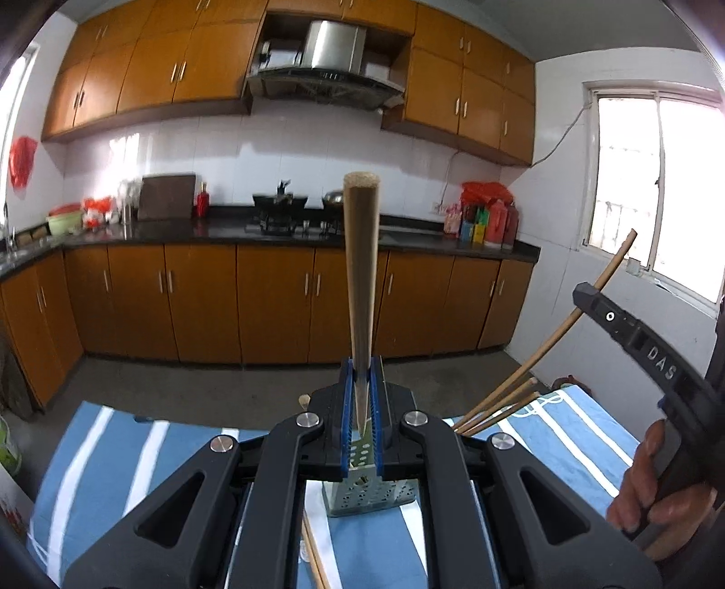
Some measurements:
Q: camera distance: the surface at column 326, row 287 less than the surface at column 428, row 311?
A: yep
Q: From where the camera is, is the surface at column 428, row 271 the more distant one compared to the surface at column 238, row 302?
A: yep
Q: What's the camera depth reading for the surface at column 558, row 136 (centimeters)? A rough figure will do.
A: 139
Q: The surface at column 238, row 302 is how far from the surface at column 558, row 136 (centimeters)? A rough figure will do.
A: 233
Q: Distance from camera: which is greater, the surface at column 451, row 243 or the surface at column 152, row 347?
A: surface at column 451, row 243
